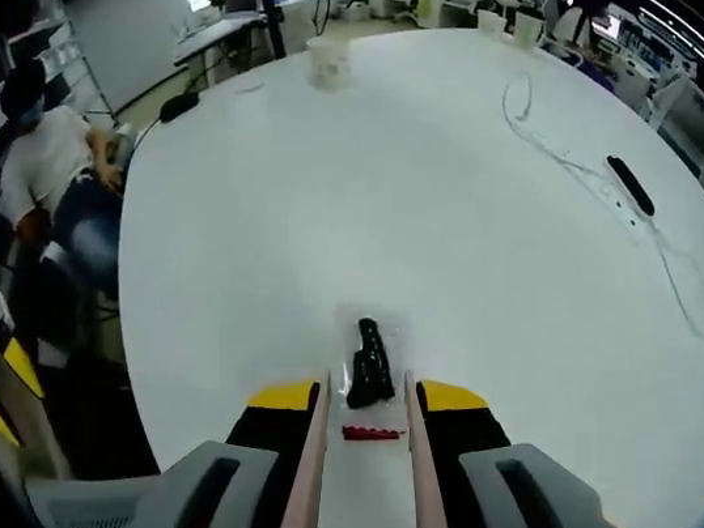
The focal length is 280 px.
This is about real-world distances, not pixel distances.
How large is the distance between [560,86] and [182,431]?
859 mm

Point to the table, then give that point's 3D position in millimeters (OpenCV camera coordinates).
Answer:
(469, 245), at (105, -17, 233)

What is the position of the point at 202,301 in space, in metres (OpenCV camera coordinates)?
(-0.140, 0.036, 0.231)

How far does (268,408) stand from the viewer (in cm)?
7.8

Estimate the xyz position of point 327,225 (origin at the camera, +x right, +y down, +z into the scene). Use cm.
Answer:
(-2.3, -3.6, 25.6)

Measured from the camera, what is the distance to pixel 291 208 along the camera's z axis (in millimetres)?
271

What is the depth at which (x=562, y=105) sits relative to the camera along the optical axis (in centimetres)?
35.4

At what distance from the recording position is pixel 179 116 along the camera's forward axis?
42.7 centimetres

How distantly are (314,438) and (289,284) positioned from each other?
0.173 metres

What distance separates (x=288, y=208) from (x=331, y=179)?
0.056m

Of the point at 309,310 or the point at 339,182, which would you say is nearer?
the point at 309,310

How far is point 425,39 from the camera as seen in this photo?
51.8cm

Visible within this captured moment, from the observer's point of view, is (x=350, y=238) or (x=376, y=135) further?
(x=376, y=135)

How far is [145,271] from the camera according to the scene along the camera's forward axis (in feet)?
0.835

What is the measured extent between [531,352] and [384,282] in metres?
0.138

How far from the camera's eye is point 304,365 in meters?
0.198

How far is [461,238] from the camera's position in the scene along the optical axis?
237 millimetres

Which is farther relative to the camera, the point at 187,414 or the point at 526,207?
the point at 526,207

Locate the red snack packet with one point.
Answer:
[370,433]
